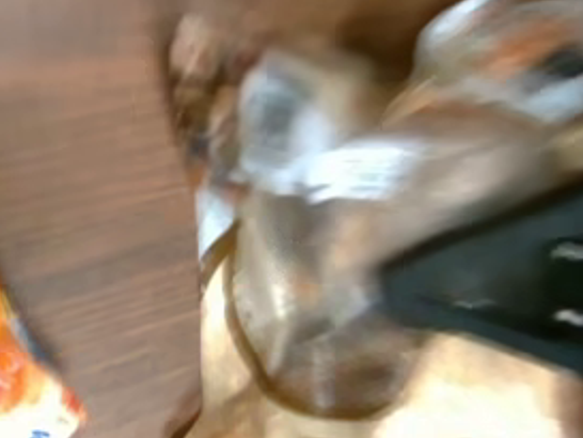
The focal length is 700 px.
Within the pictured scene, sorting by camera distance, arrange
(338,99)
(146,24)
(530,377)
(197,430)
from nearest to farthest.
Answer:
(146,24)
(338,99)
(197,430)
(530,377)

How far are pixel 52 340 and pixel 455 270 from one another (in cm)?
14.3

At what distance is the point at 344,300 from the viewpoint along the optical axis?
0.27m

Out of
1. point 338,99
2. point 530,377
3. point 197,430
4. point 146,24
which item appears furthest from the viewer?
point 530,377

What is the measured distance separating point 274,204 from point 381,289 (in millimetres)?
49

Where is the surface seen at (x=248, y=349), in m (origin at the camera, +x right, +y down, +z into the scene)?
(-0.018, 0.052, 0.277)

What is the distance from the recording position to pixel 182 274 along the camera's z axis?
0.856 ft

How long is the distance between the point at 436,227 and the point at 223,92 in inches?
3.47

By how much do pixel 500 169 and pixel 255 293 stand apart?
99mm

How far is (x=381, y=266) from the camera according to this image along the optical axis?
0.25 m

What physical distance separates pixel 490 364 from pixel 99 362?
6.71 inches

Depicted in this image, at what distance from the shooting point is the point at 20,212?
225 mm

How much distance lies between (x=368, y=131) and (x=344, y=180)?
0.061 ft

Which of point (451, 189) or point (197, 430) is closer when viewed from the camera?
point (451, 189)

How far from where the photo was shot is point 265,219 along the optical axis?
0.858ft

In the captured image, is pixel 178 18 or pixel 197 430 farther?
pixel 197 430

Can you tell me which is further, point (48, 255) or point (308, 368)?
point (308, 368)

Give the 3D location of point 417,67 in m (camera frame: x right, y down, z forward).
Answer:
(0.049, -0.059, 0.287)

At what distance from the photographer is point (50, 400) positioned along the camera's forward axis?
22.1 cm

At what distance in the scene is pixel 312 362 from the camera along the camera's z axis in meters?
0.28

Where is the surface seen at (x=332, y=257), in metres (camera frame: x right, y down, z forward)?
(0.014, 0.015, 0.263)

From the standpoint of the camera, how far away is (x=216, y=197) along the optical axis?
0.26 metres

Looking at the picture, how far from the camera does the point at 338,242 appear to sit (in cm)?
26.0
